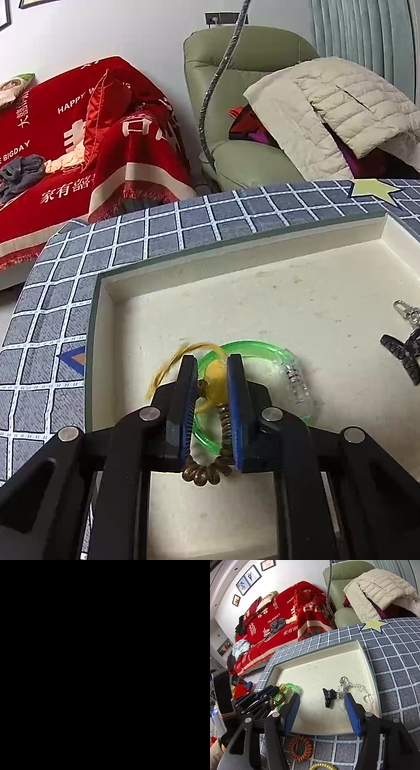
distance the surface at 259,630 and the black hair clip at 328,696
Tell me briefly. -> I get 2.010 m.
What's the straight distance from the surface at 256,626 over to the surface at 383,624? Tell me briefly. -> approx 2.054 m
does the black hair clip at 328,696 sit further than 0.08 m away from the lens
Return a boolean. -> True
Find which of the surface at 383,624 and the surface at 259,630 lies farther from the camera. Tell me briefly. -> The surface at 259,630.
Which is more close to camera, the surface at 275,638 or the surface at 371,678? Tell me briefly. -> the surface at 371,678
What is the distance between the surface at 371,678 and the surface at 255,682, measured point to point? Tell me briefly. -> Best guess: 1.797 m.
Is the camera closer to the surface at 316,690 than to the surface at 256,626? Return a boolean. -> True
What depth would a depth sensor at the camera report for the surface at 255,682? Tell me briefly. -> Roughly 1.509 m.
